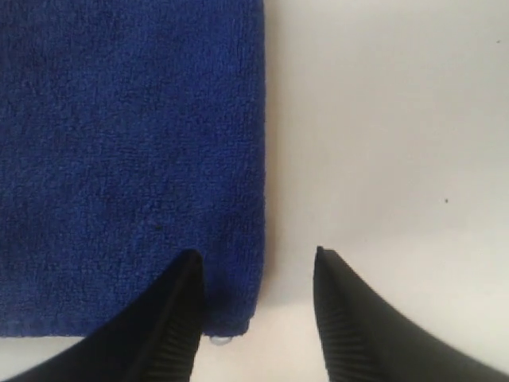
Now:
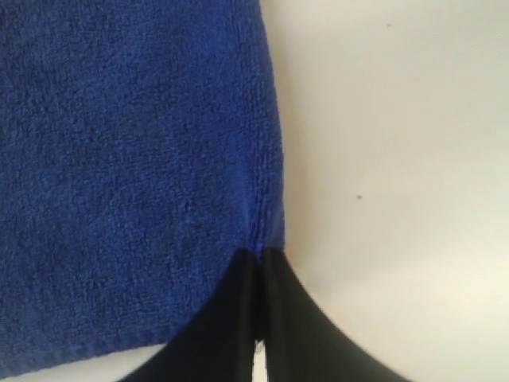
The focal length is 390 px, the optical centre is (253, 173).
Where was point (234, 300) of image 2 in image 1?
on the gripper
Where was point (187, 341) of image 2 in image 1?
on the gripper
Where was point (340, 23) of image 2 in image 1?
[455, 32]
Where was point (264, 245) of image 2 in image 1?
moved
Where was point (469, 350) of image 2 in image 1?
out of view
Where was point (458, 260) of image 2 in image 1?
out of view
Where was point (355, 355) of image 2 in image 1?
on the gripper
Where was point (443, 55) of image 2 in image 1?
out of view
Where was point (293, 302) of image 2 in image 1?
on the gripper
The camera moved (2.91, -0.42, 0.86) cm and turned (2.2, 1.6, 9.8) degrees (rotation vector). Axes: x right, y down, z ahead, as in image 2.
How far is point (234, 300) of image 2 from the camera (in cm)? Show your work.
Match in image 1: it moves with the camera, so can't triangulate
Depth ~ 8.6 cm
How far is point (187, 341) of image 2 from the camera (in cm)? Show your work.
Match in image 1: it moves with the camera, so can't triangulate
Depth ~ 7.1 cm
